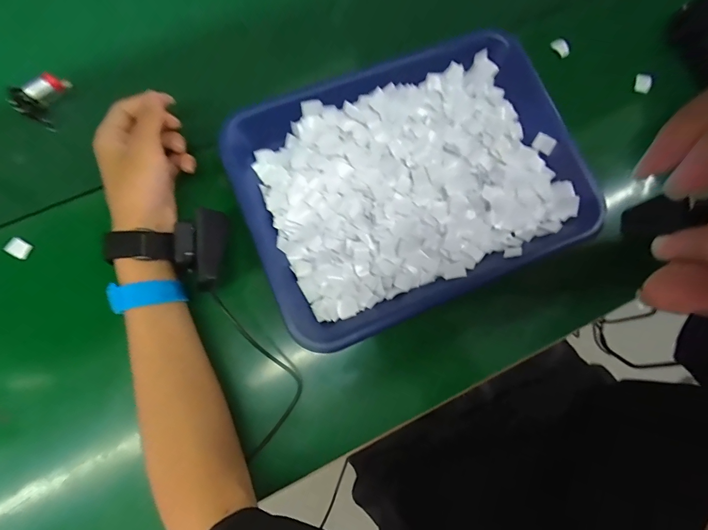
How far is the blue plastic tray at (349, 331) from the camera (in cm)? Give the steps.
Edges: (256, 249), (557, 112)
Real span ≈ 33.7 cm
Span in pixels = sqrt((557 - 256)^2 + (249 - 112)^2) = 331 px
Focal length ≈ 340 px
Distance = focal length * real span / span in pixels = 340 * 33.7 / 331 = 34.6 cm
